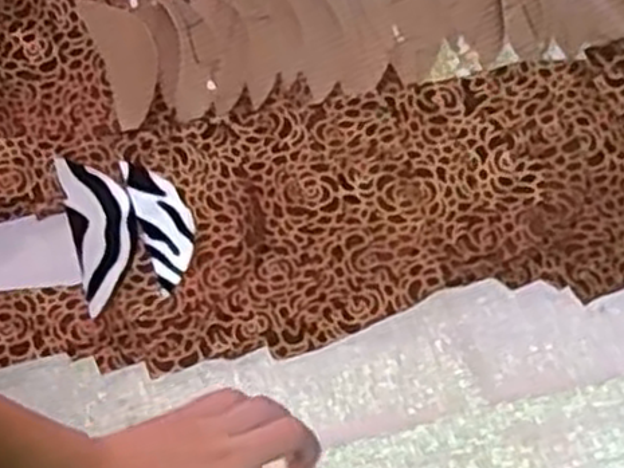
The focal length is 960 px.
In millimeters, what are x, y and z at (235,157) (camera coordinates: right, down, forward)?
(-50, -49, 623)

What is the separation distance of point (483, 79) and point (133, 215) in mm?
245

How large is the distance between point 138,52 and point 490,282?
268 millimetres

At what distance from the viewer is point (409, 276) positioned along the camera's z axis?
2.010 ft

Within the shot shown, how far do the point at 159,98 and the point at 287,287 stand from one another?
15.1 centimetres

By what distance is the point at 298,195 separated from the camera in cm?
62.0

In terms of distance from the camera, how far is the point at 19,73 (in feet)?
2.05

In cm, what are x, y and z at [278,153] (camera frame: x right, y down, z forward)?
(-2.3, -5.2, 62.8)

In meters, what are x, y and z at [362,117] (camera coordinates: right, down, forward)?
(0.031, -0.075, 0.642)

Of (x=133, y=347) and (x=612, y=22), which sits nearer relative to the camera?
(x=133, y=347)

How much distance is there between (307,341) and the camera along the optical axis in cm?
59.3

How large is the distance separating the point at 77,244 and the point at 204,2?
19.1 cm

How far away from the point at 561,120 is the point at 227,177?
0.22 meters

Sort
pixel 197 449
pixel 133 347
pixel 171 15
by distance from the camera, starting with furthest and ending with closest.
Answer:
pixel 171 15, pixel 133 347, pixel 197 449

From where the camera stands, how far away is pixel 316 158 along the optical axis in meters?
0.63

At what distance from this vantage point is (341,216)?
24.33 inches

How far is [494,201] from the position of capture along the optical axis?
0.64 m

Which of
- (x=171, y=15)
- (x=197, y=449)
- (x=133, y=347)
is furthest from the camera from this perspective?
(x=171, y=15)

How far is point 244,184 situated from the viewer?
2.028 ft

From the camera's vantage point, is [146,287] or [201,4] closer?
[146,287]

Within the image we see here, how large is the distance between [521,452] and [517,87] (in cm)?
23.5

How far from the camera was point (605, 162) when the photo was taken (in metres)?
0.66

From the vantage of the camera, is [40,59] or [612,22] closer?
[40,59]
